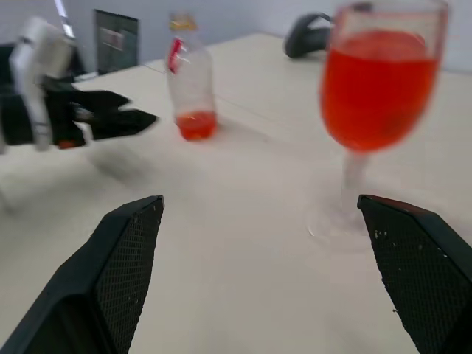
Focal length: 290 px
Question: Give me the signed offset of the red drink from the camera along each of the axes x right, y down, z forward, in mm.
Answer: [-47, -70, 380]

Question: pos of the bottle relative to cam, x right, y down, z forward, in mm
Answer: [-51, -126, 336]

